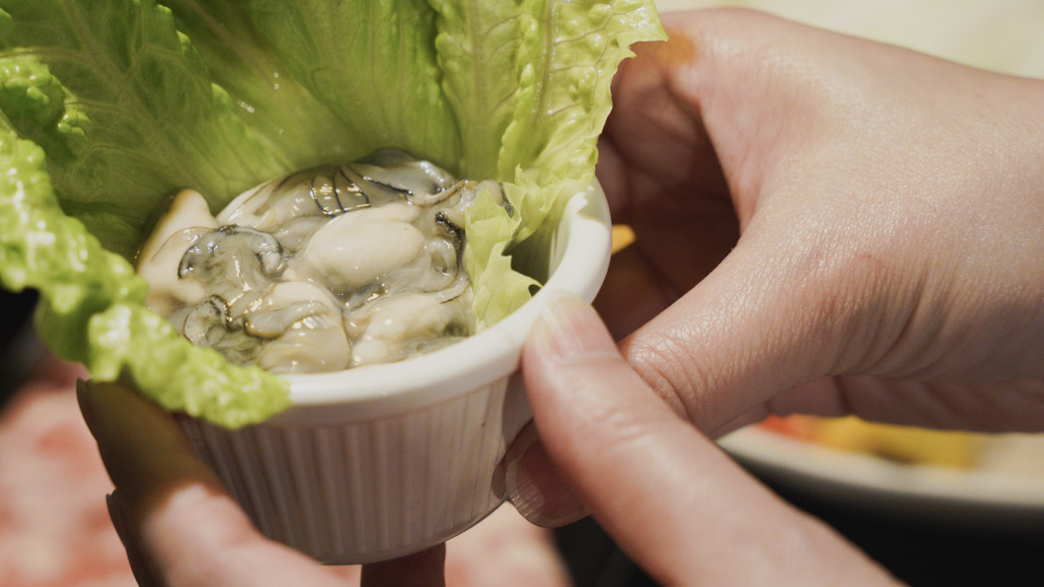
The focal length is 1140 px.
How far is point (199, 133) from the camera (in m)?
0.207
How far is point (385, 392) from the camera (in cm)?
15.6
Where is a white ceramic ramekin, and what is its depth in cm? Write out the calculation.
Position in the image: (399, 431)
Edges: (262, 530), (607, 264)
Size in pixels = √((607 - 262)² + (530 - 264)²) = 436 px
Physical size ≈ 6.5 cm
Depth = focal length × physical size / size in pixels = 1140 × 6.5 / 436 = 17.0 cm
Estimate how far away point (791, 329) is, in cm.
18.4
